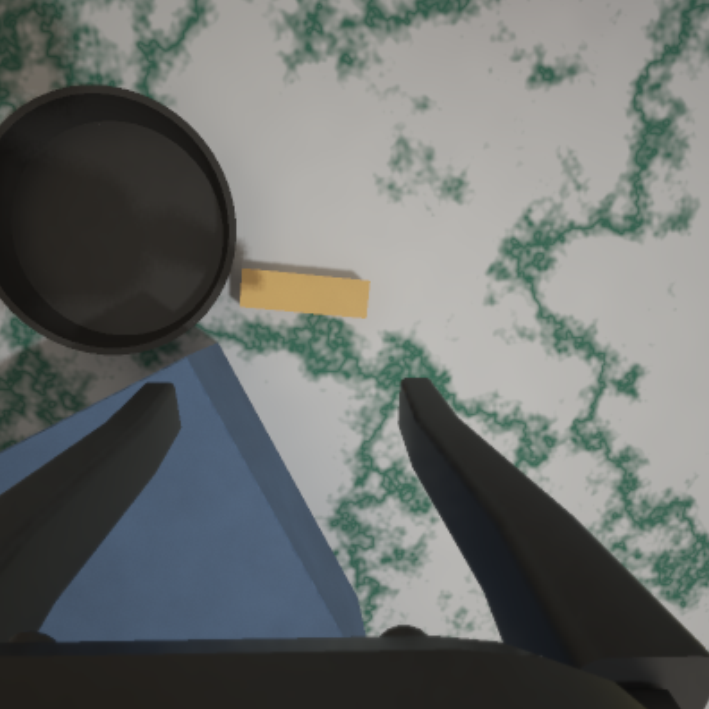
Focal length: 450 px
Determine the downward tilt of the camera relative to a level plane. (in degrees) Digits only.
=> 81
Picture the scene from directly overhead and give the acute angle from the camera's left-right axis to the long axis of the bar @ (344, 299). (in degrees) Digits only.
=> 6
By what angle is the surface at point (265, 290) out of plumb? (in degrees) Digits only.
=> 90
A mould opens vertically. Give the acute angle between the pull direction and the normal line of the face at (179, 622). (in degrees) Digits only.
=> 0
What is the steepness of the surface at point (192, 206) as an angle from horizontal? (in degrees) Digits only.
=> 0
